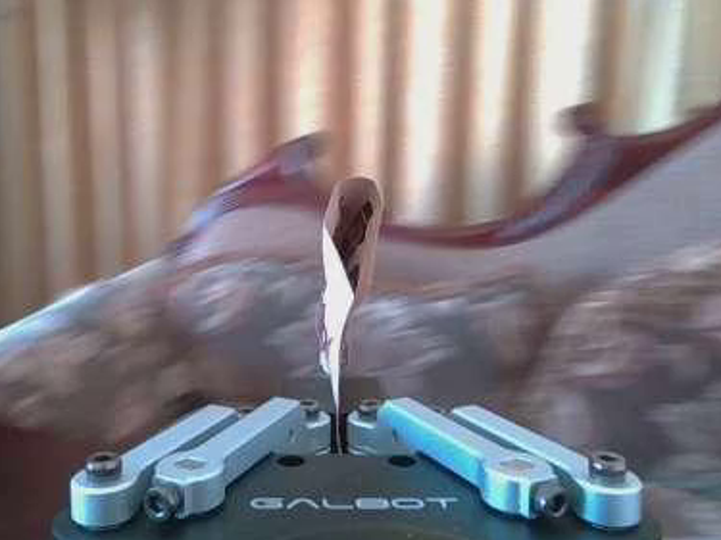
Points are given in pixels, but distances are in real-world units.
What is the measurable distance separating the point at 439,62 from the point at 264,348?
941 millimetres

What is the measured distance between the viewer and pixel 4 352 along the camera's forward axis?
1099mm

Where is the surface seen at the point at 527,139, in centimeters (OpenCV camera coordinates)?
(41.2, -32.7, 189.2)

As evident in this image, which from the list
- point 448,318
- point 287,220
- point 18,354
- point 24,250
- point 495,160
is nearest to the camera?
point 18,354

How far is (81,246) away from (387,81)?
3.673ft

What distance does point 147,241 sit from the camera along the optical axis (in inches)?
90.35

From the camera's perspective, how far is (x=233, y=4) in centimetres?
202.1

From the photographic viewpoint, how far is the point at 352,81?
1.982 metres

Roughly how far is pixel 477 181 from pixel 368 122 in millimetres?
327

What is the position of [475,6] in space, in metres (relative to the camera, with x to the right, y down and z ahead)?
(0.284, -0.653, 1.849)

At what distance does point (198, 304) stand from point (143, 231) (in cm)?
99.2

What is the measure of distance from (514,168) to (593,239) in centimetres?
58.4

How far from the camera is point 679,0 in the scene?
171.8 cm

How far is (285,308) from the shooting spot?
1347 mm

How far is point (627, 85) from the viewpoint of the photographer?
70.37 inches

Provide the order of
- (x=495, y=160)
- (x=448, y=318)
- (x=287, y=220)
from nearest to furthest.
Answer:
1. (x=448, y=318)
2. (x=287, y=220)
3. (x=495, y=160)

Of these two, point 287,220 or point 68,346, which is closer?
point 68,346

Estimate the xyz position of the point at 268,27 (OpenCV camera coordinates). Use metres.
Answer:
(-0.253, -0.666, 2.012)

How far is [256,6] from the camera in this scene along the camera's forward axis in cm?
200.5

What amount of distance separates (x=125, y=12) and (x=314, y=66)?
1.982 feet

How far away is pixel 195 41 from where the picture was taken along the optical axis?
208.0 cm

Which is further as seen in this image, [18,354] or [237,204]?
[237,204]
